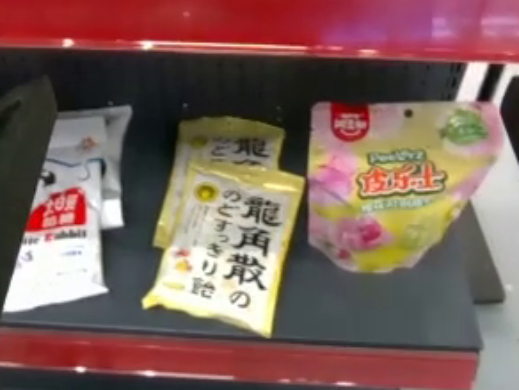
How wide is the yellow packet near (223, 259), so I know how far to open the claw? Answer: About 122 millimetres across.
